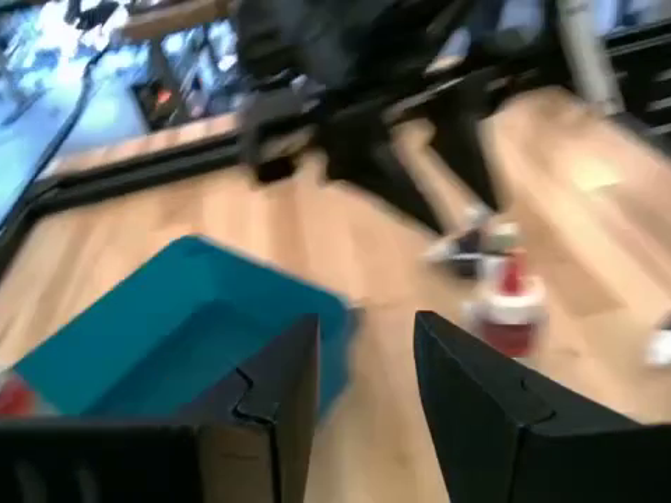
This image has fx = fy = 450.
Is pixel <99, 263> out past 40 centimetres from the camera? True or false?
true
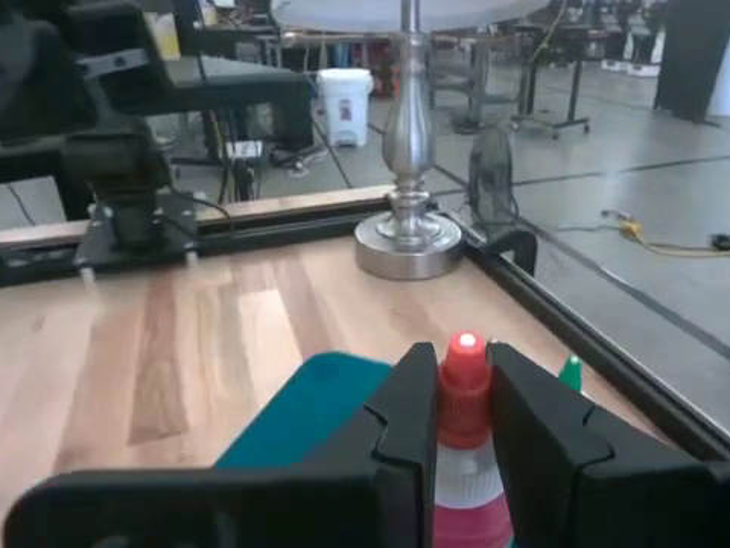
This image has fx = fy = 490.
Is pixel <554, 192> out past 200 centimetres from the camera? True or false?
true
